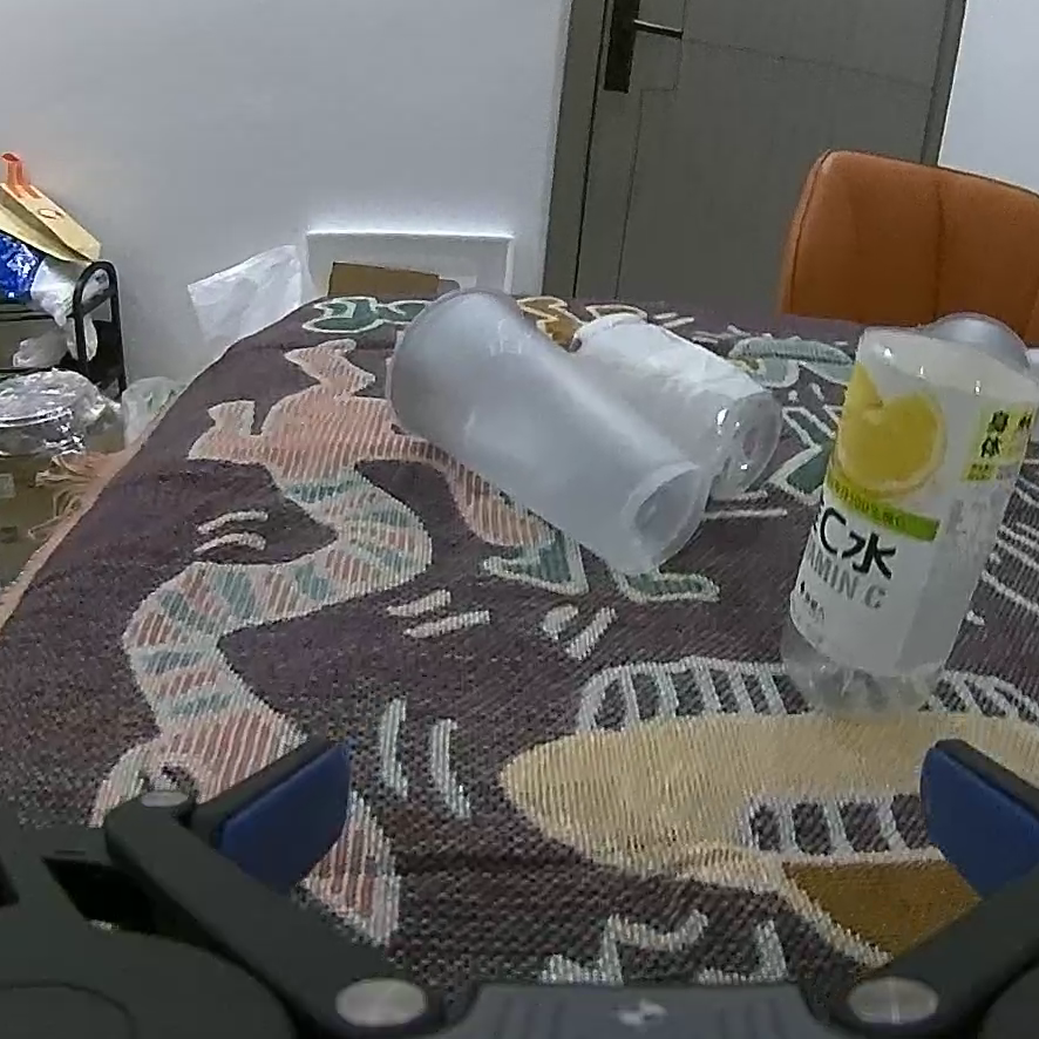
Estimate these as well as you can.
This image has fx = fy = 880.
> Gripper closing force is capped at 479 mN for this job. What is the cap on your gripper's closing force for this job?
479 mN
> Please tell me the depth of the yellow lemon label at (905, 518) as seen from the camera.
25.3cm
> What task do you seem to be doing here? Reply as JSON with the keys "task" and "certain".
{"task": "picking up or tidying plastic containers on a table", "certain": false}
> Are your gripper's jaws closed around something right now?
No, they're open and empty.
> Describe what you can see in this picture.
A gripper with blue pads reaches over a table with a patterned purple cloth, where translucent plastic containers lie on their sides and a labelled bottle stands, with an orange chair and a grey door behind.
